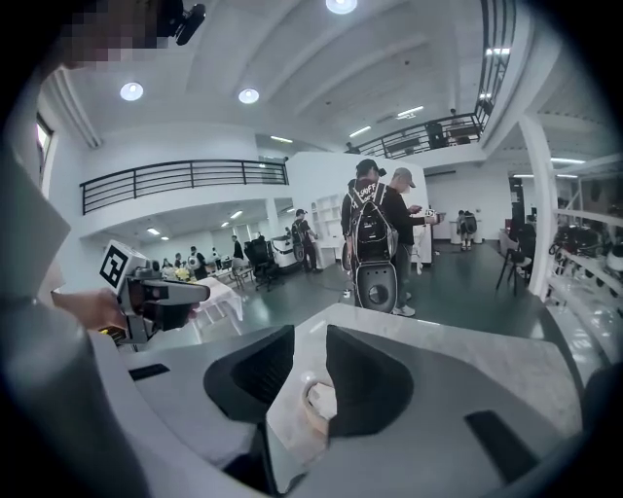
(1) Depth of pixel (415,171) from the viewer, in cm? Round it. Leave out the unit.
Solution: 234
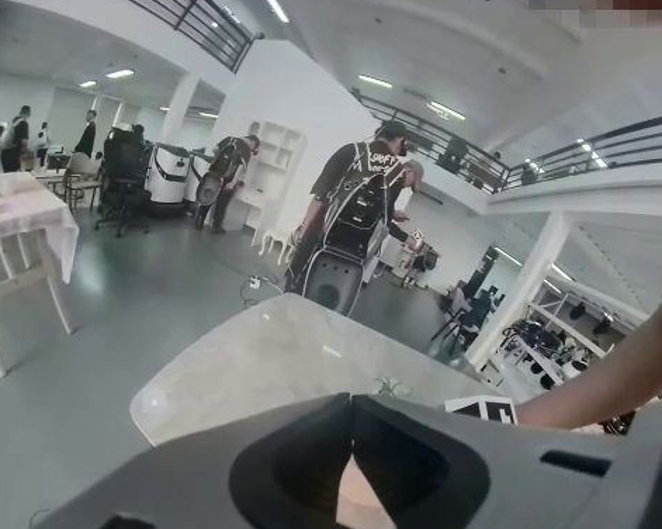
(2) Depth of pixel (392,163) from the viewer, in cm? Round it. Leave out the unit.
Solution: 113
